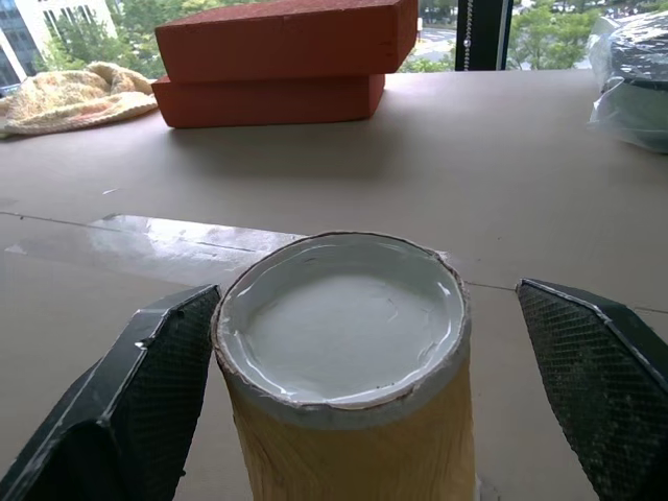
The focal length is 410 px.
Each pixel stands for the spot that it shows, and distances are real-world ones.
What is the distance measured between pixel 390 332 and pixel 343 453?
2.2 centimetres

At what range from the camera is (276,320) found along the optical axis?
8.1cm

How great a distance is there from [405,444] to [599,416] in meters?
0.03

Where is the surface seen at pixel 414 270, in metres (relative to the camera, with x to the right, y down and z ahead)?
(0.018, 0.004, 0.084)

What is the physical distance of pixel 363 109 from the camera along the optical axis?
1.252ft

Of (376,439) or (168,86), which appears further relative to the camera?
(168,86)

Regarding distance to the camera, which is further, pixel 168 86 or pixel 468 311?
pixel 168 86

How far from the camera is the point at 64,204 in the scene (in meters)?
0.32

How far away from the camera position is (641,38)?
34.8 centimetres

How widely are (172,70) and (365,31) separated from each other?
19.4cm

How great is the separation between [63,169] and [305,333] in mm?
411

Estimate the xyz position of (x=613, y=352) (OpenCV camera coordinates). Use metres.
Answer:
(0.046, 0.017, 0.066)

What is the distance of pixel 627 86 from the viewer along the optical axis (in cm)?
26.0

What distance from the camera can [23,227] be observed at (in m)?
0.29

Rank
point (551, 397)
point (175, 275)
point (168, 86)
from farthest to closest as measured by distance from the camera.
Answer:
point (168, 86) → point (175, 275) → point (551, 397)

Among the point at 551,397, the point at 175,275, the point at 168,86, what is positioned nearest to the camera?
the point at 551,397

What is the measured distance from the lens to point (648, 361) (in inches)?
2.36

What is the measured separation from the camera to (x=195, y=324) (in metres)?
0.08

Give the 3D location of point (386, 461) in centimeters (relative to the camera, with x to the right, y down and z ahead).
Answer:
(0.9, 3.4, 6.6)

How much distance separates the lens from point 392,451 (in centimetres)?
6.6

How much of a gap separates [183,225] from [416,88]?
314mm
